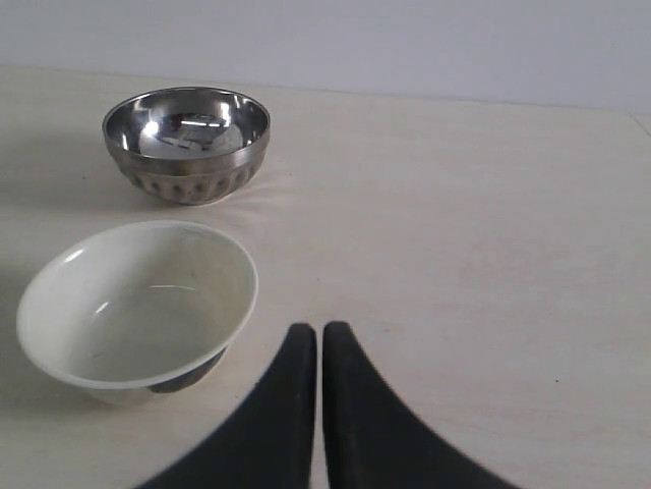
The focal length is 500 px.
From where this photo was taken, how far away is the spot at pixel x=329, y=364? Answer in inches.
3.8 in.

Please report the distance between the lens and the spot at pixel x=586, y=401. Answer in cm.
Roughly 31.0 cm.

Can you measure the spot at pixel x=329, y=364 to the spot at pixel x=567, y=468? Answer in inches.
I'd say 9.7 in.

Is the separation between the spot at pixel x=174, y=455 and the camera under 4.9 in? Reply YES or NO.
NO

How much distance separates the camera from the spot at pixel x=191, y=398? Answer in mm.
The depth is 294 mm.

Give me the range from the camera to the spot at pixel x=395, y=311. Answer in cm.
Somewhere near 35.9 cm.

